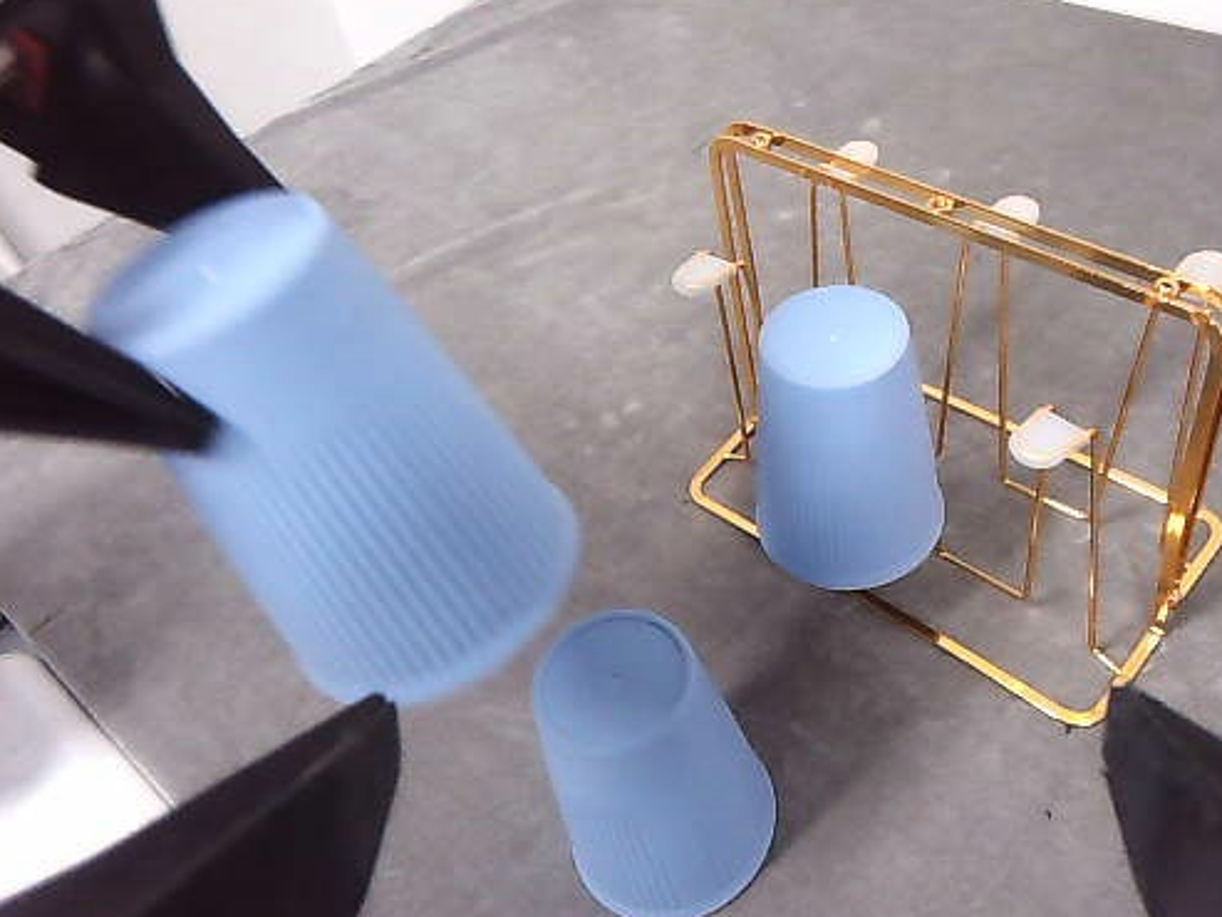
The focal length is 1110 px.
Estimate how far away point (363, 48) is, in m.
1.546
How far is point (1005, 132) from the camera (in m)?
0.736
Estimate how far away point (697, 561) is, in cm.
53.8
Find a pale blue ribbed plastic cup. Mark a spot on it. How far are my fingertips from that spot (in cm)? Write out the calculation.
Where the fingertips would meet: at (760, 728), depth ≈ 12.3 cm
Pale blue ribbed plastic cup: at (392, 526), depth ≈ 23.9 cm
Ahead = object depth - fingertip depth = 23.9 - 12.3 = 11.6 cm
Right of the fingertips ≈ -7.7 cm
Down from the fingertips ≈ -1.5 cm
Total distance = √(ahead² + right² + down²) = √(11.6² + (-7.7)² + (-1.5)²) = 14.0 cm
